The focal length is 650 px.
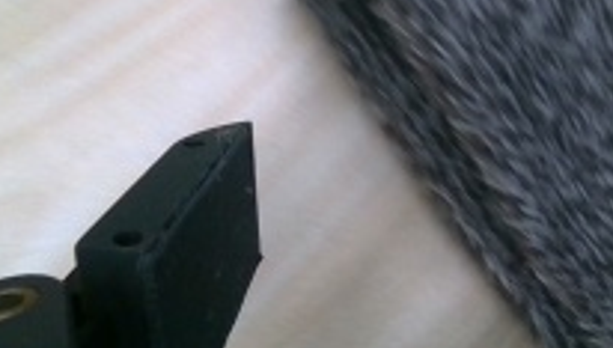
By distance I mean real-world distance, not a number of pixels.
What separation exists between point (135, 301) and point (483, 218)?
3.21 inches

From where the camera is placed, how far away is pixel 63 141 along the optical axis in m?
0.148

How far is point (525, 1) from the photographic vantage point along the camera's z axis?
0.128m

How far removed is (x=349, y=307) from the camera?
0.431 feet

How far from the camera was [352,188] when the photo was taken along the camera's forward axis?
13.9 cm

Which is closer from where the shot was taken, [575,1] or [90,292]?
[90,292]

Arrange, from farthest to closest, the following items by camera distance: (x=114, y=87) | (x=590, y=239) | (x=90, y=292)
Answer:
(x=114, y=87), (x=590, y=239), (x=90, y=292)

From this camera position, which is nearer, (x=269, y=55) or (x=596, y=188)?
(x=596, y=188)

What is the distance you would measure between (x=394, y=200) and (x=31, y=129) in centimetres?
7.9

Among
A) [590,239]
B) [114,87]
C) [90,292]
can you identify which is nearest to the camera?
[90,292]

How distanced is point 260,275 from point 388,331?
0.028m

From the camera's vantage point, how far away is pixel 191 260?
0.261 ft

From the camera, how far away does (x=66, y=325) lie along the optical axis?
6.7cm

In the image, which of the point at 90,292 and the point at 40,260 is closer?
the point at 90,292

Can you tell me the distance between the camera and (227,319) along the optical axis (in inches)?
3.62

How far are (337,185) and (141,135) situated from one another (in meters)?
0.044

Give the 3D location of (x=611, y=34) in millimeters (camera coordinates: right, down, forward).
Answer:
(67, -31, 133)

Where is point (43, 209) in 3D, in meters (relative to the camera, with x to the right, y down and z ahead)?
(-0.053, 0.007, 0.143)

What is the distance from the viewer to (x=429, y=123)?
0.443 ft

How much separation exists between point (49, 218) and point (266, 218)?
0.144ft

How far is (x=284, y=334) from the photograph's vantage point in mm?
131

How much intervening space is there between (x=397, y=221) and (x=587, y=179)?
1.62 inches

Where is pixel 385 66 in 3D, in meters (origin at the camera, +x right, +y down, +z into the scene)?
(0.017, -0.023, 0.138)
